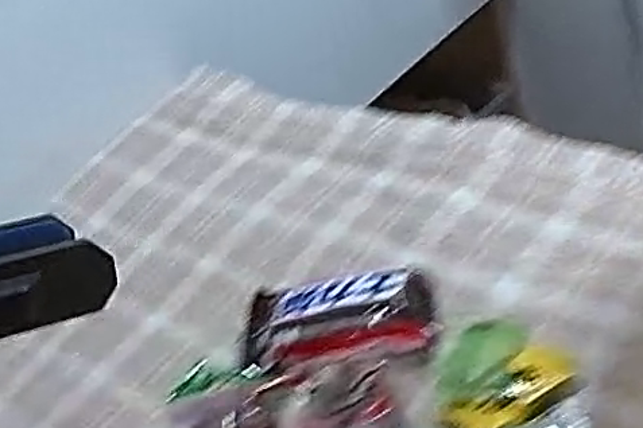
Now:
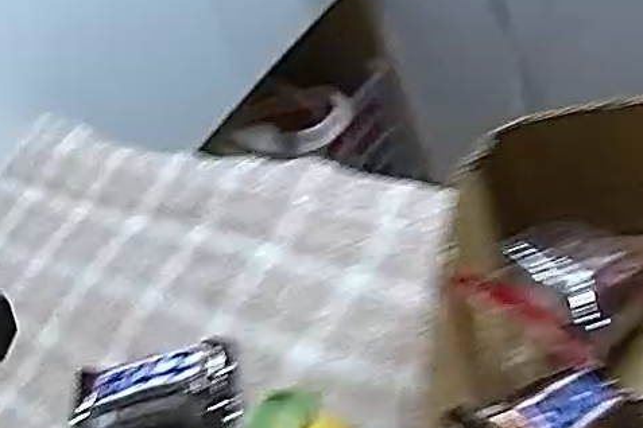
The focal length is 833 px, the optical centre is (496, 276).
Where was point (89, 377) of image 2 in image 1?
[266, 298]
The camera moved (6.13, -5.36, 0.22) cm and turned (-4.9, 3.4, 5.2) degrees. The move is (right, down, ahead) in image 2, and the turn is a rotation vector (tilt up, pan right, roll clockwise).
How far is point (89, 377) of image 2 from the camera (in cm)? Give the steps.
In image 1: (266, 298)
Lens distortion: too large to triangulate
Depth ≈ 32.6 cm
